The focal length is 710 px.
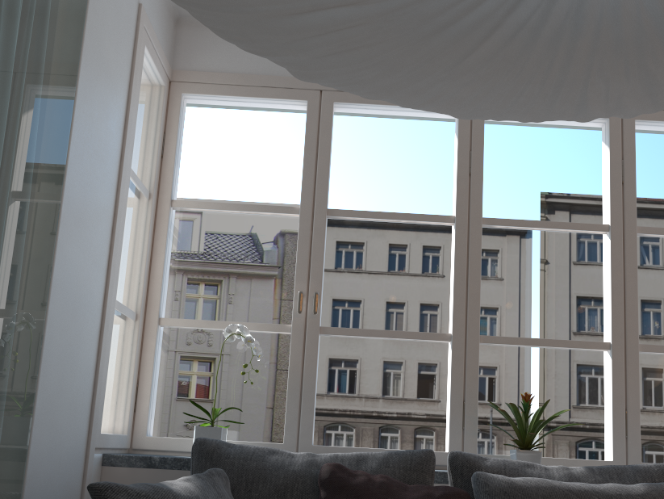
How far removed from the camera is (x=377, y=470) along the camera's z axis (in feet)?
7.47

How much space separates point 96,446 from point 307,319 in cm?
99

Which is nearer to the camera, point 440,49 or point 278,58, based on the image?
point 440,49

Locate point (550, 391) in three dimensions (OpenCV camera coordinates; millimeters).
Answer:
(15990, 10311, 50870)

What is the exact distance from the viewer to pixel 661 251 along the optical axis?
49.6m

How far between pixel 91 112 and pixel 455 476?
170cm

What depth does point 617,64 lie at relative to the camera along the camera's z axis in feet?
3.54

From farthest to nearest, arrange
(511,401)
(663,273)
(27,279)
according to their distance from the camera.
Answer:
1. (511,401)
2. (663,273)
3. (27,279)

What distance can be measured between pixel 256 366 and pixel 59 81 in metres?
58.6

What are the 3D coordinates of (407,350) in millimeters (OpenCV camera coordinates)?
(6226, 8236, 57931)

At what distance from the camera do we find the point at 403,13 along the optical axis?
999 mm

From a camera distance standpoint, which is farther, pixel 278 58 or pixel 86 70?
pixel 86 70

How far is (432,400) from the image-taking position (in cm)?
5618

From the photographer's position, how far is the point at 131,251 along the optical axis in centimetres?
3196

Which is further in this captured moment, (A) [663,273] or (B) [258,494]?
(A) [663,273]

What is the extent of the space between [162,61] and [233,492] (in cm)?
191

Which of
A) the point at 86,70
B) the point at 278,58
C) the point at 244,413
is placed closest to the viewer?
the point at 278,58

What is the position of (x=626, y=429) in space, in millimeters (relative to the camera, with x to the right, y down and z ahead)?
(1241, 752, 2901)

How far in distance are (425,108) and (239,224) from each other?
6148 centimetres

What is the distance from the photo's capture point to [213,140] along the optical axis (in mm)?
30995

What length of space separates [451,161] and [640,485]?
89.1 ft

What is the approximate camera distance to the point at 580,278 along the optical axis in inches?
2043

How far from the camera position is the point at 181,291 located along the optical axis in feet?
203
